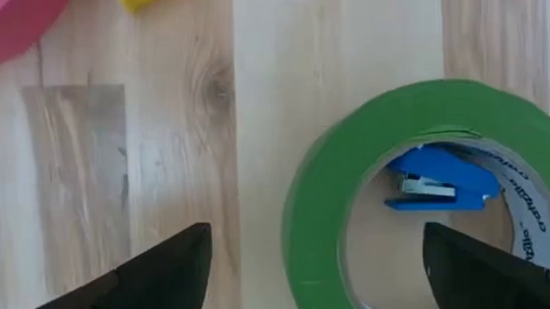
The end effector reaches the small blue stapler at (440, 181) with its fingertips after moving 47 mm to the right, 5 mm up and 33 mm forward.
